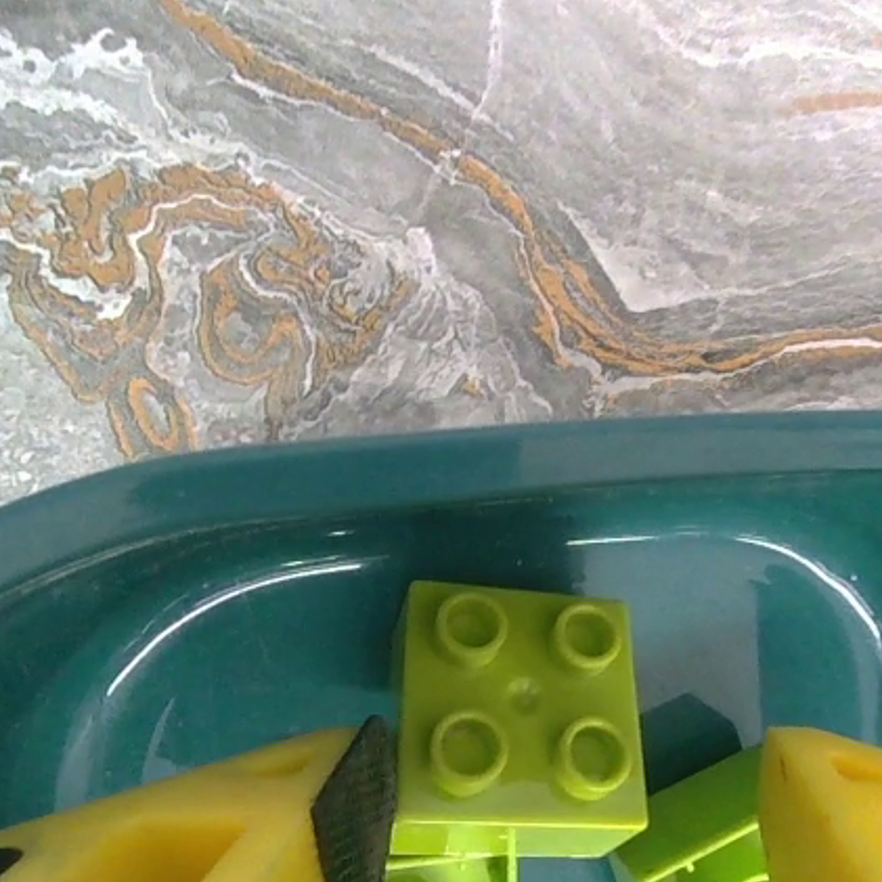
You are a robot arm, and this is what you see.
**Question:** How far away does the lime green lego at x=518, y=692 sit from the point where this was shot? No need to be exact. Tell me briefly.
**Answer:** 109mm or so.

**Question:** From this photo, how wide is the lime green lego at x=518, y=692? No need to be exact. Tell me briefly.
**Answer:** Roughly 31mm.

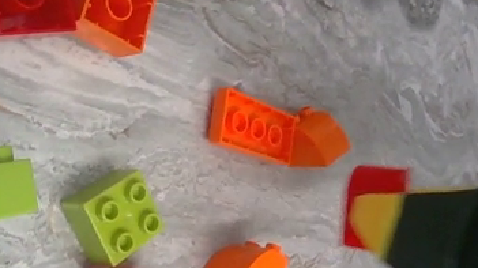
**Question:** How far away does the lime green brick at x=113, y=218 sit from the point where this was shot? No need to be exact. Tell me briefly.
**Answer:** 227mm or so.

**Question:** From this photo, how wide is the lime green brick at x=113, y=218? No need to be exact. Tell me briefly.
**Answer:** Roughly 35mm.

